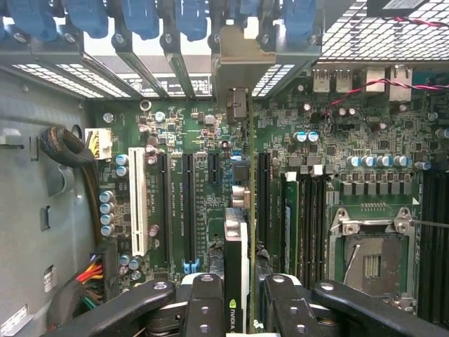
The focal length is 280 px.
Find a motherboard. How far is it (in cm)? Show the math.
Location: (340, 168)
Opposite edges: (100, 172), (421, 196)
Size in the image = √((421 - 100)² + (196 - 172)²) = 322 px
Actual size ≈ 27.5 cm
Distance from the camera = focal length × actual size / size in the image = 280 × 27.5 / 322 = 23.9 cm
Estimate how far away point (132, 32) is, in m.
0.114
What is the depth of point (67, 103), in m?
0.195
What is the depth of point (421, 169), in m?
0.235
